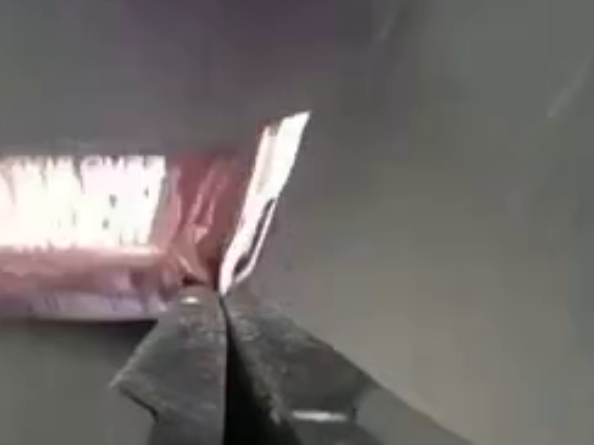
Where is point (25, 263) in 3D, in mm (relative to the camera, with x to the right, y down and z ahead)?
(-48, 7, 134)

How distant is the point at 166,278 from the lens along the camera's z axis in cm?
13.6

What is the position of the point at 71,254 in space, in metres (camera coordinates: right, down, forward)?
(-0.040, 0.006, 0.136)

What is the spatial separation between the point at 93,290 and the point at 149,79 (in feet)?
0.147

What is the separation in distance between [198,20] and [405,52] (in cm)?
4.2

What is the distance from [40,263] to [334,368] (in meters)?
0.072

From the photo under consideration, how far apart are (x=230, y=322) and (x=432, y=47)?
0.092 m

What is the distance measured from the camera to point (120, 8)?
0.517ft

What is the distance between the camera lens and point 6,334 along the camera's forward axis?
0.432ft

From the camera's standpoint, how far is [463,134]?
0.518 ft

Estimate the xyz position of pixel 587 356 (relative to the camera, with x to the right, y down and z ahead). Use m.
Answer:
(0.048, 0.023, 0.146)

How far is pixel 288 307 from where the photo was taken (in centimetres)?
14.1

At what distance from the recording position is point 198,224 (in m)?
0.142

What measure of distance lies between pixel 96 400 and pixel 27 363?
1.3 cm

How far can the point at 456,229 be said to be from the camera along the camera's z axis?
15.1 centimetres

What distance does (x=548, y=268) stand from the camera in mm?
151

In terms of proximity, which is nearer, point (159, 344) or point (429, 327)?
point (159, 344)

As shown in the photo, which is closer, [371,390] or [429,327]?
[371,390]

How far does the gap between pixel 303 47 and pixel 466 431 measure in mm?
77

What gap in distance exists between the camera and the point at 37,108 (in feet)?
0.483

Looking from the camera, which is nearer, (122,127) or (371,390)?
(371,390)
